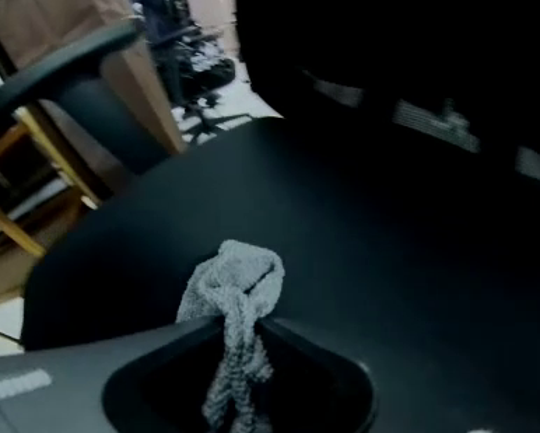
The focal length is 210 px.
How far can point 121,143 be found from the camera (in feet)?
0.710

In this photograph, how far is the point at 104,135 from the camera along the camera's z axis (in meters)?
0.198

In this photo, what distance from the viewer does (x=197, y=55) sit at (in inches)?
32.35

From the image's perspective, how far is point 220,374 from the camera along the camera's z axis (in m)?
0.098

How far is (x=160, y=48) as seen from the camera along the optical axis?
0.685m

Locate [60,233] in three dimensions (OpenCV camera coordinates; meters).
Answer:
(-0.466, 0.043, 0.342)

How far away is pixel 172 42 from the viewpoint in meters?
0.681

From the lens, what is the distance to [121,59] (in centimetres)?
33.3

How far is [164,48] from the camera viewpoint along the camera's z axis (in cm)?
69.6
